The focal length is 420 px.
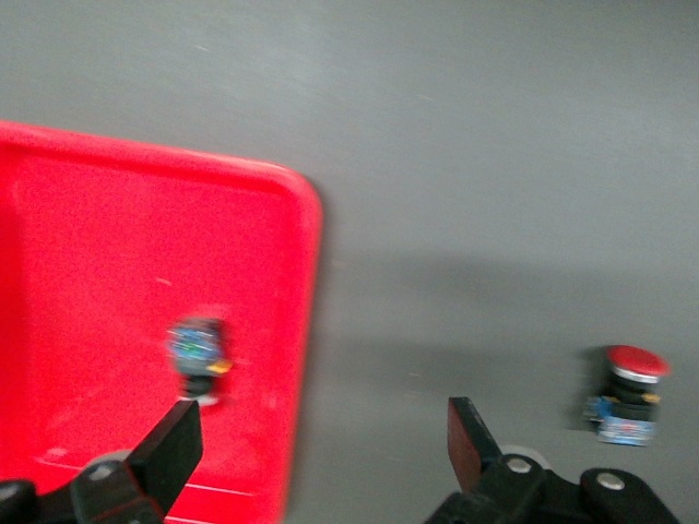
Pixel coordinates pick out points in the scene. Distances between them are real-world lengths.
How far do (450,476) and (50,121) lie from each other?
0.448 metres

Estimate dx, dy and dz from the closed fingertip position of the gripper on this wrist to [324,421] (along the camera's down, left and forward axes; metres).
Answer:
(0.077, 0.015, 0.214)

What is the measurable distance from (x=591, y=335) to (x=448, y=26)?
0.267m

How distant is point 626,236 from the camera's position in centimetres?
32.8

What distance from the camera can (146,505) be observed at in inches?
3.36

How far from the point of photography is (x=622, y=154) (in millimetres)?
313

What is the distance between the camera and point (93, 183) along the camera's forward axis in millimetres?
330

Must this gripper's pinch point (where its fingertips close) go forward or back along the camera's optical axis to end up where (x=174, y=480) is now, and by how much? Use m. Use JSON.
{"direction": "back", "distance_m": 0.036}

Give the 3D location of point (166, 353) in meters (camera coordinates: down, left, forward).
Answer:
(0.075, 0.161, 0.365)

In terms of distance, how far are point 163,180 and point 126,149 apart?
3.3cm

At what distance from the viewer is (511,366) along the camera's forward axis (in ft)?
1.178

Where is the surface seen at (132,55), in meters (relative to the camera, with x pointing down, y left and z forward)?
(-0.155, 0.162, 0.308)

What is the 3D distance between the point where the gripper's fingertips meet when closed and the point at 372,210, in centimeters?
19.9

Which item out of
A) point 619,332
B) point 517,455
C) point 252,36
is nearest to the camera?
point 517,455

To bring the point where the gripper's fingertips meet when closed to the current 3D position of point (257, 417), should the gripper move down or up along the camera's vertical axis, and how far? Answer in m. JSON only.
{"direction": "down", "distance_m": 0.073}

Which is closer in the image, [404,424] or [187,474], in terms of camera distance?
[187,474]

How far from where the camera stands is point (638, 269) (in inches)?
13.15

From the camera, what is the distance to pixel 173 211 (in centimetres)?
33.4

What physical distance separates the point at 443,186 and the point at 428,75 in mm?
80

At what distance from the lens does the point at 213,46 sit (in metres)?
0.304

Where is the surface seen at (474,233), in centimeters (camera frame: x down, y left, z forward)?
(-2.6, -9.5, 33.2)

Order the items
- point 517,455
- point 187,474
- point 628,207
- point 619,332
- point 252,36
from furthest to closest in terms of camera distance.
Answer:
point 619,332 > point 628,207 > point 252,36 > point 187,474 > point 517,455

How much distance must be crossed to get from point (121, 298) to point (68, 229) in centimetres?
6.9

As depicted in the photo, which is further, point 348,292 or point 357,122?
point 348,292

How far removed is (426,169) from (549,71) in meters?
0.110

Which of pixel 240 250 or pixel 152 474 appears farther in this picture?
pixel 240 250

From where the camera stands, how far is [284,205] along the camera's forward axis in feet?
1.080
